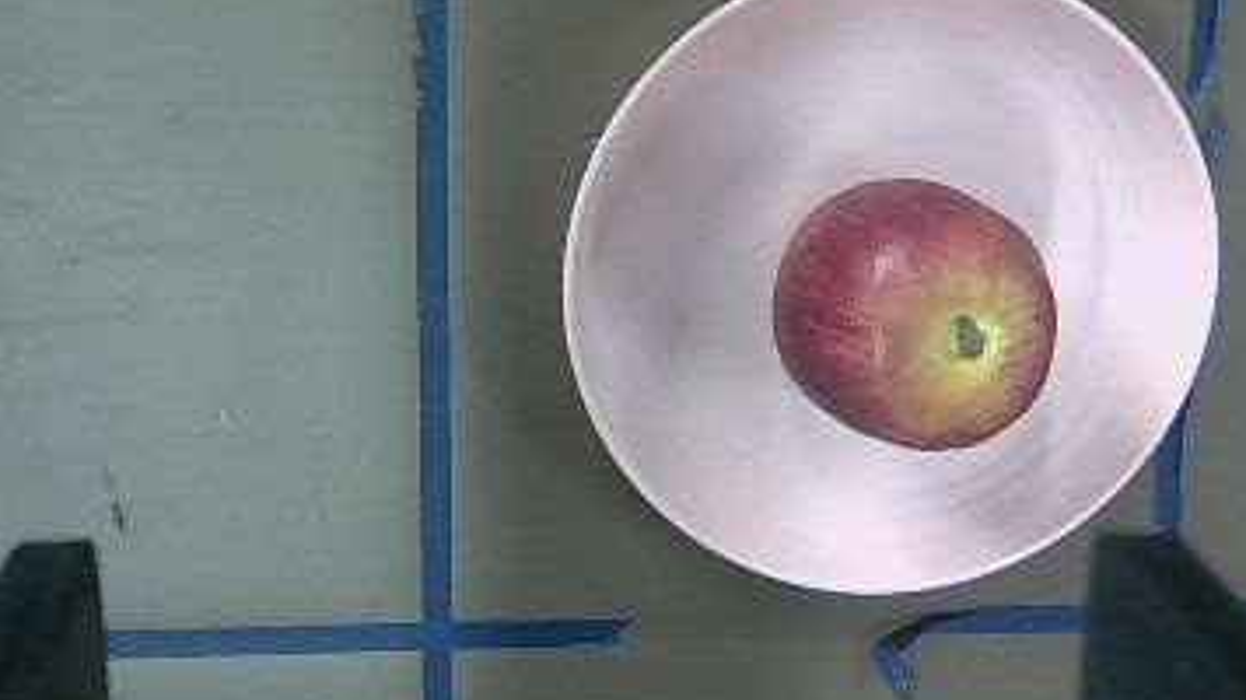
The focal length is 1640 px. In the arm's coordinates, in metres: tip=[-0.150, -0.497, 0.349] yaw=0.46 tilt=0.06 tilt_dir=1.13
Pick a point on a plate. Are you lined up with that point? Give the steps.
Plate: at (687, 362)
Going straight down, the gripper lands at: (482, 118)
Gap right in the image ≈ 0.061 m
Gap up in the image ≈ -0.077 m
Image right, in the arm's axes = (cos(yaw), sin(yaw)) = (cos(0.46), sin(0.46)) = (0.896, 0.444)
Image up, in the arm's axes = (-sin(yaw), cos(yaw)) = (-0.444, 0.896)
Move = gap right × image right + gap up × image up = 0.061 × (0.896, 0.444) + (-0.077) × (-0.444, 0.896) = (0.089, -0.042) m
New position = tip + move = (-0.150, -0.497) + (0.089, -0.042) = (-0.061, -0.539) m
Distance to move = √(0.089² + (-0.042)²) = 0.098 m
Lined up (within 0.02 m)? 0.098 ≥ 0.02, so no
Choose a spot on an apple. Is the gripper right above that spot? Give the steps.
Apple: at (922, 316)
Going straight down, the gripper lands at: (482, 118)
Gap right in the image ≈ 0.114 m
Gap up in the image ≈ -0.047 m
Image right, in the arm's axes = (cos(yaw), sin(yaw)) = (cos(0.46), sin(0.46)) = (0.896, 0.444)
Image up, in the arm's axes = (-sin(yaw), cos(yaw)) = (-0.444, 0.896)
Move = gap right × image right + gap up × image up = 0.114 × (0.896, 0.444) + (-0.047) × (-0.444, 0.896) = (0.123, 0.009) m
New position = tip + move = (-0.150, -0.497) + (0.123, 0.009) = (-0.027, -0.488) m
Distance to move = √(0.123² + 0.009²) = 0.123 m
Lined up (within 0.02 m)? 0.123 ≥ 0.02, so no
